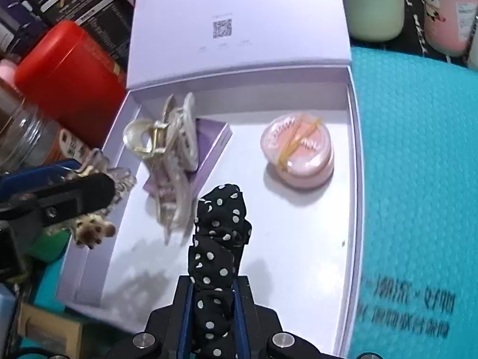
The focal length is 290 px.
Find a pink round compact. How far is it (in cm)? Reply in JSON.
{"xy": [295, 142], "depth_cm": 20.7}
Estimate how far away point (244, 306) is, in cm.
9.5
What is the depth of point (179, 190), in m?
0.23
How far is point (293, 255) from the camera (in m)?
0.21
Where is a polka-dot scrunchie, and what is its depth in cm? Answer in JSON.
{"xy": [222, 229], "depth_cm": 12.2}
